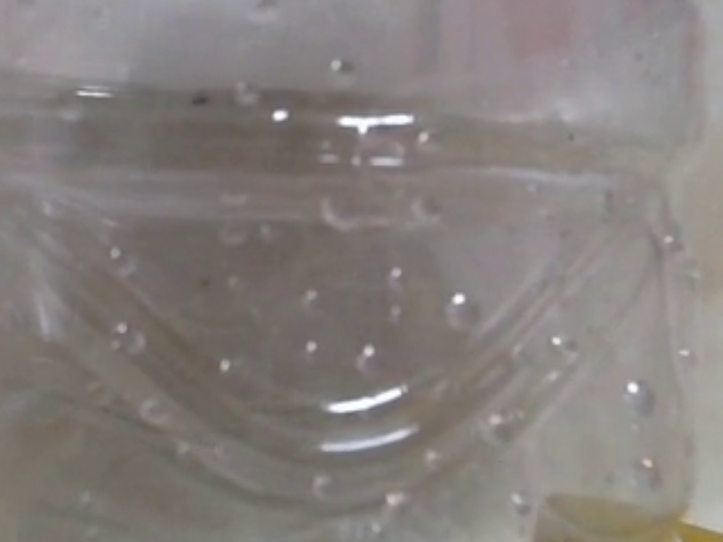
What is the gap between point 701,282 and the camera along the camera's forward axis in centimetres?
12.8

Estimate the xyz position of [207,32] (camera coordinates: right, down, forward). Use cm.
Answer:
(-1.9, -2.9, 10.5)

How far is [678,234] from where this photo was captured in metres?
0.127

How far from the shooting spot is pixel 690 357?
12.8cm

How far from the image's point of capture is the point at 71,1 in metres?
0.103

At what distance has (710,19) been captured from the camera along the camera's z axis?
0.126 meters

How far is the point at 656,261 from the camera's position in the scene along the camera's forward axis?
126mm

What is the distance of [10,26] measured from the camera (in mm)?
103

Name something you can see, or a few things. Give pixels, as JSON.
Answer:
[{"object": "clear bottle", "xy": [279, 345]}]

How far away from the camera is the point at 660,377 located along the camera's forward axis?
12.6 cm

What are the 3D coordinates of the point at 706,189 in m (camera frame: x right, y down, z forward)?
(0.046, -0.011, 0.128)
